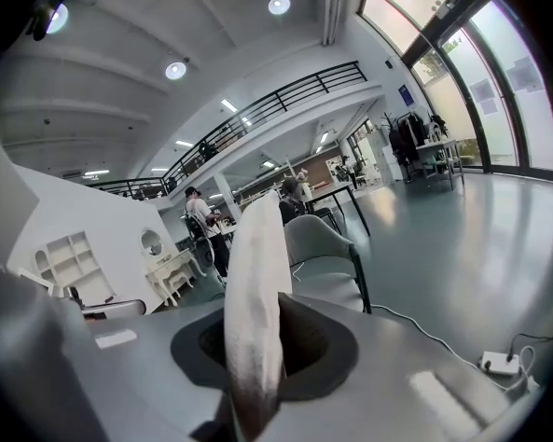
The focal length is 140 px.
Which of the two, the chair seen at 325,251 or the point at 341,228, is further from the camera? point at 341,228
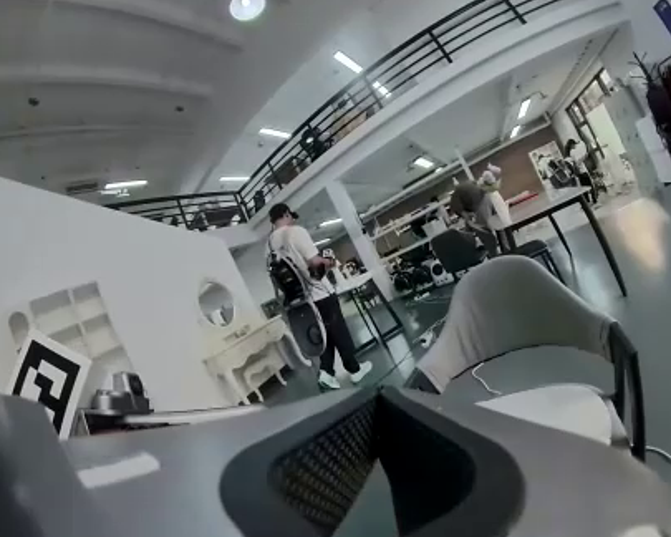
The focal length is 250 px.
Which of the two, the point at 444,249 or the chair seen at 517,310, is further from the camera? point at 444,249
